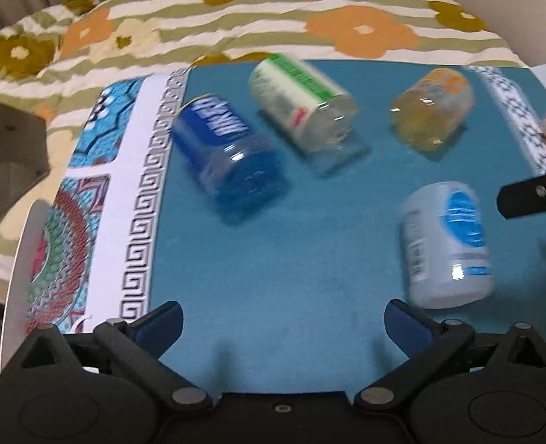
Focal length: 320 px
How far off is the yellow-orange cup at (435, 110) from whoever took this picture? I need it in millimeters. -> 233 millimeters
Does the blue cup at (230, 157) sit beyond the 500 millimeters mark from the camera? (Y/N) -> N
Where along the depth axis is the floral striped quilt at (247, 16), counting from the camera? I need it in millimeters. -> 748 millimeters
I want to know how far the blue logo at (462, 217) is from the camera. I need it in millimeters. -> 179 millimeters
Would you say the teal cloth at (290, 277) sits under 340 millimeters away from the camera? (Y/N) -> Y
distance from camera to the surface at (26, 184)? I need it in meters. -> 0.527 meters
